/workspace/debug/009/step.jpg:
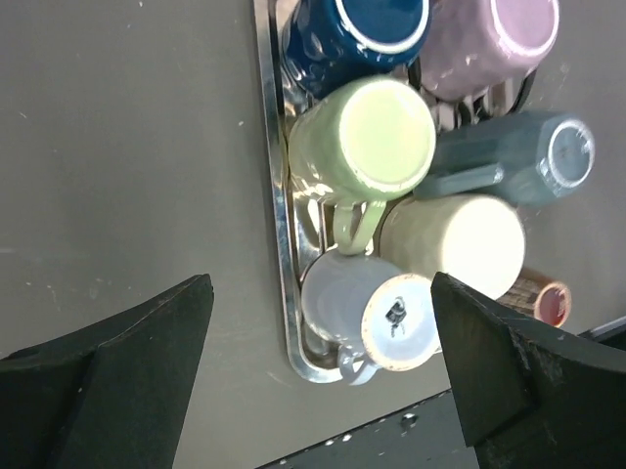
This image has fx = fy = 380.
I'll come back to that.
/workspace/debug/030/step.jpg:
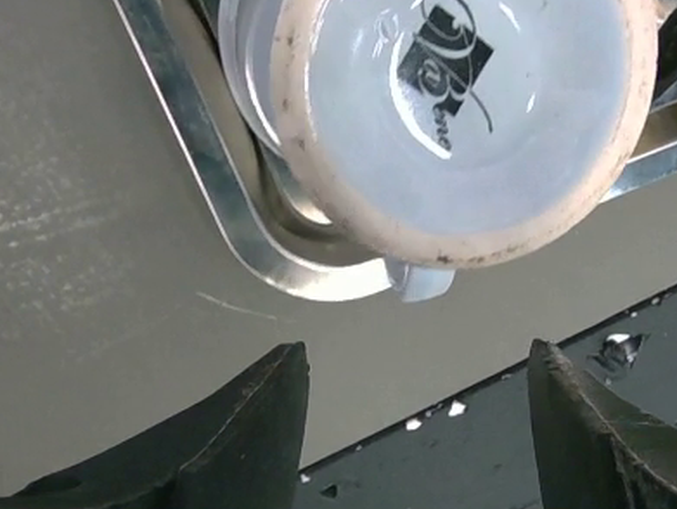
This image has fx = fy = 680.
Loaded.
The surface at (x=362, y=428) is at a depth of 9.8 inches.
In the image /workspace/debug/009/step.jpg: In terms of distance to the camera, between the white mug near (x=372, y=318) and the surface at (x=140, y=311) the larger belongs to the white mug near (x=372, y=318).
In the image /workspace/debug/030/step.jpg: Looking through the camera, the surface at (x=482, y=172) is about 4.5 inches away.
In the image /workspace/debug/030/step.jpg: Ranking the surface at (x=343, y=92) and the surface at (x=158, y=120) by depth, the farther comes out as the surface at (x=158, y=120).
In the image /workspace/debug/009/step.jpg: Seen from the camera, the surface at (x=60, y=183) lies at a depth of 10.3 inches.
